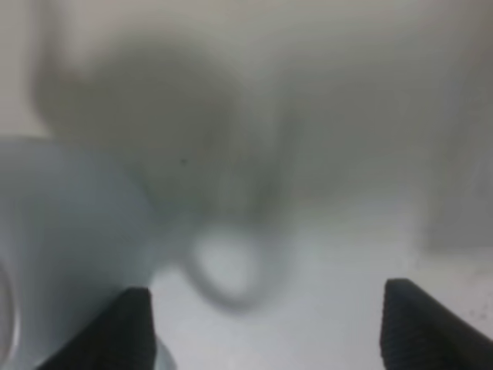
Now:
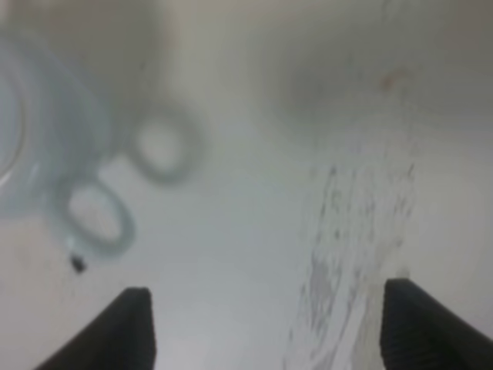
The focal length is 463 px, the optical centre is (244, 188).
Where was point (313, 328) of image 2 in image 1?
out of view
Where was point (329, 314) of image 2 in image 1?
out of view
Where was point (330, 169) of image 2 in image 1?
hidden
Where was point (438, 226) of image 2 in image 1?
out of view
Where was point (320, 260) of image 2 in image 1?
out of view
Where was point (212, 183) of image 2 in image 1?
[263, 320]
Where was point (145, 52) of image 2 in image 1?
[191, 135]
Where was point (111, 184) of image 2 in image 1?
hidden
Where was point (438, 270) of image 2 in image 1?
out of view
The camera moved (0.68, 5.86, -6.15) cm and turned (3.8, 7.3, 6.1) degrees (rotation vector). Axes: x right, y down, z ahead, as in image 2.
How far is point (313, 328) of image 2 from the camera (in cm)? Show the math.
Match in image 1: out of view, so can't triangulate
Estimated depth: about 21.8 cm
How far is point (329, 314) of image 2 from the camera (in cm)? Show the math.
Match in image 1: out of view, so can't triangulate
Estimated depth: about 21.7 cm
